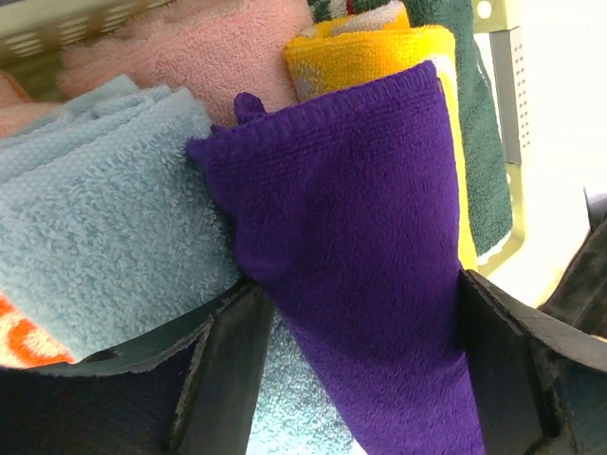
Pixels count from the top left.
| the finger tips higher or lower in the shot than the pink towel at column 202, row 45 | lower |
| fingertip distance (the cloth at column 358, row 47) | 8 centimetres |
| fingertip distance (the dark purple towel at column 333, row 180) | 6 centimetres |
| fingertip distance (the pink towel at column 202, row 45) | 10 centimetres |
